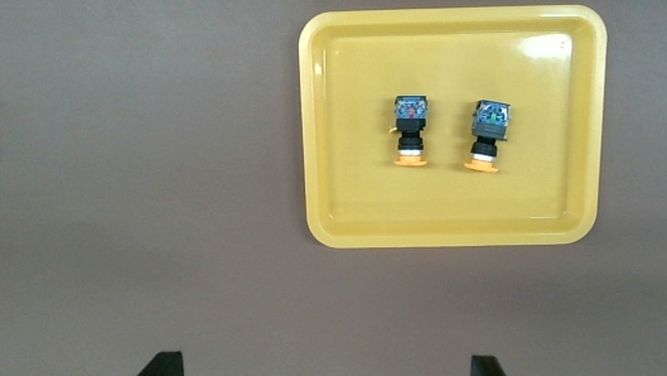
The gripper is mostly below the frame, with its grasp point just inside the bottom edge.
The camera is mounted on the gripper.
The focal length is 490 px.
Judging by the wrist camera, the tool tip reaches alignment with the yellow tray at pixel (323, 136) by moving up.
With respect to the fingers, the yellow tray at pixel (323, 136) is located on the left.
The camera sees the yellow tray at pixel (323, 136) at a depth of 56.7 cm.
